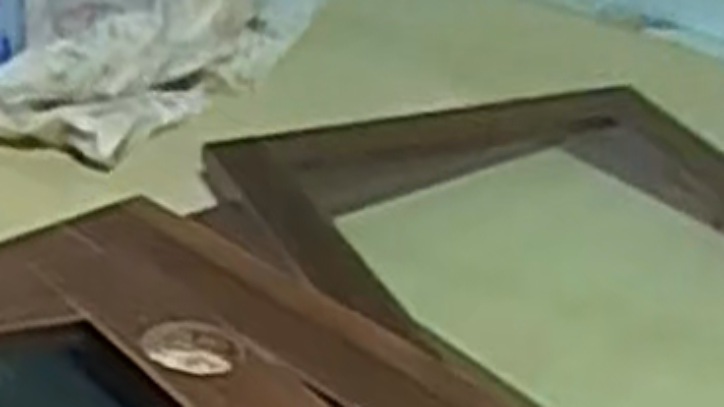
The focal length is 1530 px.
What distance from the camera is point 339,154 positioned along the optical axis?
3.454 ft

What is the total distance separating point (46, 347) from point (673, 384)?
75.6cm

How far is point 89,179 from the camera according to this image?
1093 mm

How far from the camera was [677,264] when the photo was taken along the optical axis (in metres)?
1.064

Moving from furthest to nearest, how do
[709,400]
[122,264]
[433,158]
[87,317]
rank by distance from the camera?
[709,400] > [433,158] > [122,264] > [87,317]

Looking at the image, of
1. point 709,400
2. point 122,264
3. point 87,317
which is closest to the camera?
point 87,317

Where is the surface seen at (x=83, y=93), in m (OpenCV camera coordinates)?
(-0.217, -0.086, 1.186)

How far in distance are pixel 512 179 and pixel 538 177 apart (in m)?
0.017

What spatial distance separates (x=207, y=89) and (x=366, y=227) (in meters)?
0.170

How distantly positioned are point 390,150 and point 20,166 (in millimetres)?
279

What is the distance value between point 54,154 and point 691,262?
0.457 meters

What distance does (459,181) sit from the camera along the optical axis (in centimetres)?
104.1

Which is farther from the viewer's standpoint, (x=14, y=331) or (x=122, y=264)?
(x=122, y=264)

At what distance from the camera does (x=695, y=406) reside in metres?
1.215

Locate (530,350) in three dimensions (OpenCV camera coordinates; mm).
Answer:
(136, 120, 1263)

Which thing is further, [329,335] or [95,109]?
[95,109]

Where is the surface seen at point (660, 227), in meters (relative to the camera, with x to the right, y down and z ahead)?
(0.195, 0.016, 1.034)

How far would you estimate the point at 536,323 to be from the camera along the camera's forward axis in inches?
48.61

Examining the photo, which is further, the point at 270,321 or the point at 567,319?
the point at 567,319

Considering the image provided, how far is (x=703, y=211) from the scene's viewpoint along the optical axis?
3.403 ft

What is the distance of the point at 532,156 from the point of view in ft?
3.475

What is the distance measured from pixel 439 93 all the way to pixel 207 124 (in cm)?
29.3

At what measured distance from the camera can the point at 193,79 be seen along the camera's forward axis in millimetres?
1183
